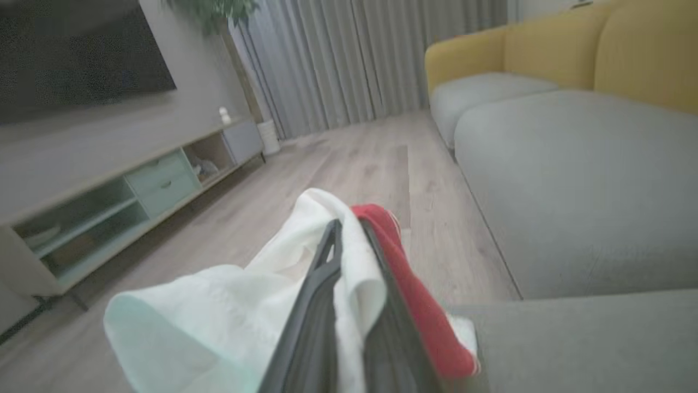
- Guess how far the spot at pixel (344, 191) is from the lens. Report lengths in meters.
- ~1.679 meters
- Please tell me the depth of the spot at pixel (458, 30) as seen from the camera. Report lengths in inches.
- ~114.1 inches
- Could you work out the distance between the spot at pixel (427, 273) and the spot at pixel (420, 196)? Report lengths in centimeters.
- ~56.4 centimeters
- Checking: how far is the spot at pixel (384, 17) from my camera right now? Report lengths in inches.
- ~116.2 inches
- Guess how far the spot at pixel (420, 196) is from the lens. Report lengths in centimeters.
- ~138.5 centimeters
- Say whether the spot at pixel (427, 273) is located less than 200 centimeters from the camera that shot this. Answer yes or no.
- Yes
